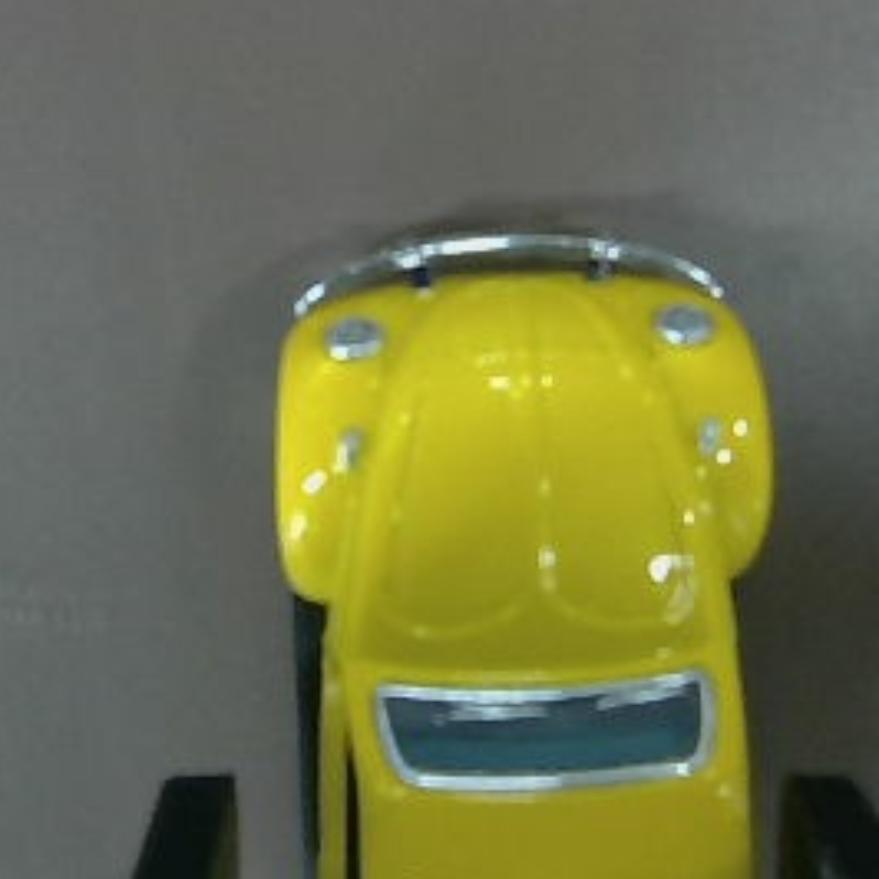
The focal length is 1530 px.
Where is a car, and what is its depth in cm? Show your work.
Position in the image: (520, 437)
Opposite edges: (299, 662), (738, 662)
Size in pixels = 738 - 299 = 439 px
Physical size ≈ 4.5 cm
Depth = focal length × physical size / size in pixels = 1530 × 4.5 / 439 = 15.7 cm
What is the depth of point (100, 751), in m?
0.171
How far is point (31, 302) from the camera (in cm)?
16.4
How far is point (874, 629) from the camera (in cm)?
17.2
